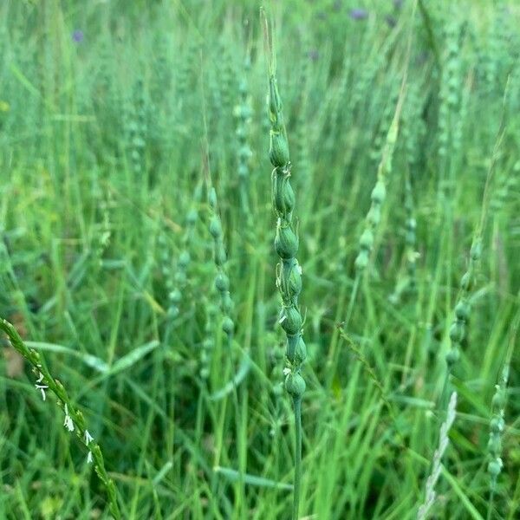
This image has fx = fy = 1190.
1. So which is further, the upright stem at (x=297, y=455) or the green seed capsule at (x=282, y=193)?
upright stem
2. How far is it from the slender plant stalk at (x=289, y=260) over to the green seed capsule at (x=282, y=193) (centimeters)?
1.7
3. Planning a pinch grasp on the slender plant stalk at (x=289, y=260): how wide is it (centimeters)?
0.4
